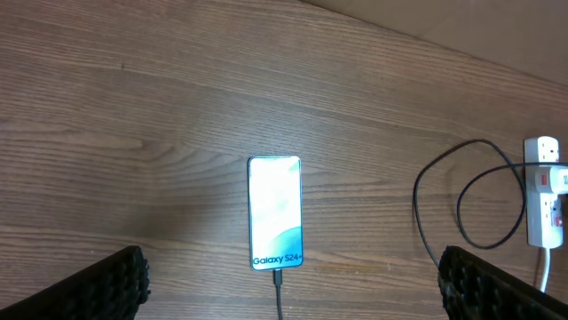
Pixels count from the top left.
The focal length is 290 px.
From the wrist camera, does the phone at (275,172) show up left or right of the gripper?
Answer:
My answer: left.
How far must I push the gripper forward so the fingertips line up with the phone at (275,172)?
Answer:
About 11.5 in, forward only.
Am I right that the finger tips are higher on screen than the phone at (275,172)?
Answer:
No.
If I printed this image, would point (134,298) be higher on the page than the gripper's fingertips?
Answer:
No.
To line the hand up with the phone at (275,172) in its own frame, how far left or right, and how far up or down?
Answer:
Go 0.5 in to the left and 4.8 in down.
